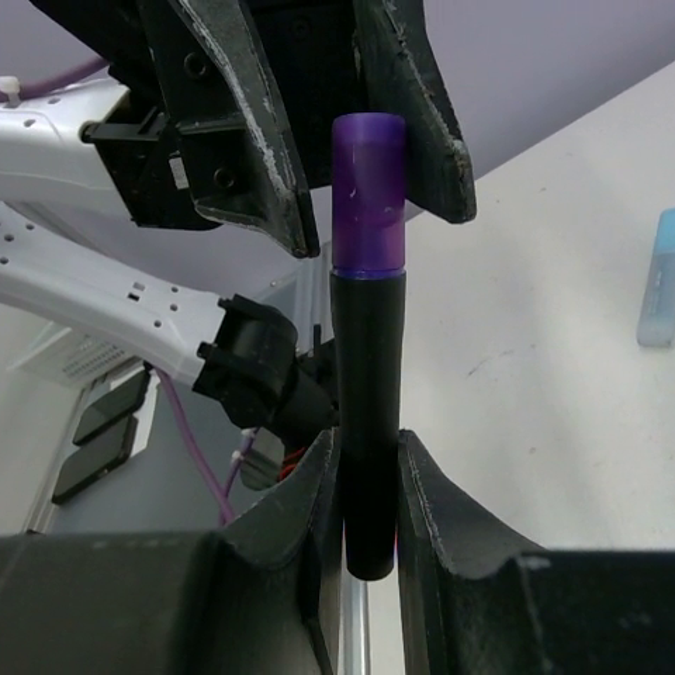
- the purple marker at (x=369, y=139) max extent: 10.2 centimeters
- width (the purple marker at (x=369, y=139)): 1.3 centimeters
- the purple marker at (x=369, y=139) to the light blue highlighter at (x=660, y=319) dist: 34.1 centimeters
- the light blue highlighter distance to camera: 38.0 centimeters
